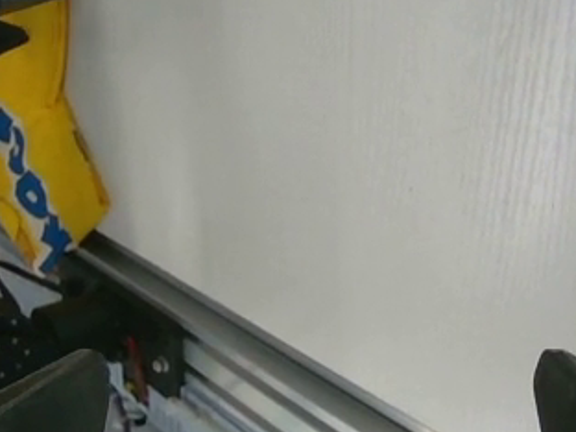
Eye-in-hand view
In this picture, how far from the camera is the point at <536, 425> in inches?
12.4 inches
Can you tell me which is farther away, the point at <124, 198> or the point at <335, 26>?
The point at <124, 198>
depth from camera for the point at <13, 268>
(Unit: inches)
30.5 inches
